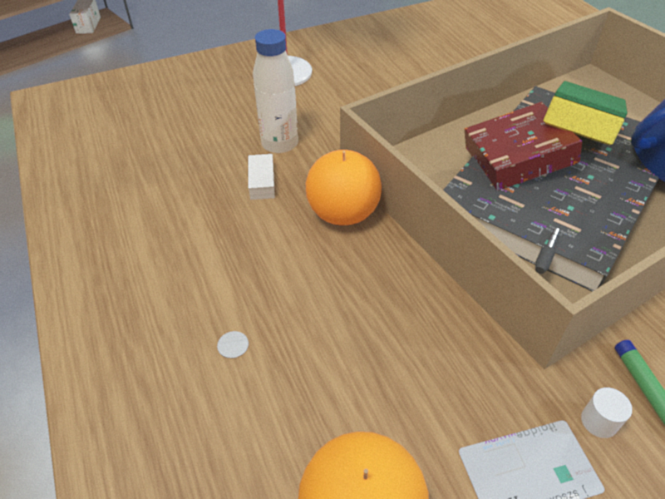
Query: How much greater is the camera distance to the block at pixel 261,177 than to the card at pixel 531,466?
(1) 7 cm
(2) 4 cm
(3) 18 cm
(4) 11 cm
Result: 3
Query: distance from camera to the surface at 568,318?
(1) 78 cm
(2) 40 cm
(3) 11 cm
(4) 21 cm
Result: 2
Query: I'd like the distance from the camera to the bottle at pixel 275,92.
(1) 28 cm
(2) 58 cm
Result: 2
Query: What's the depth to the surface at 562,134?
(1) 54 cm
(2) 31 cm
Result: 1
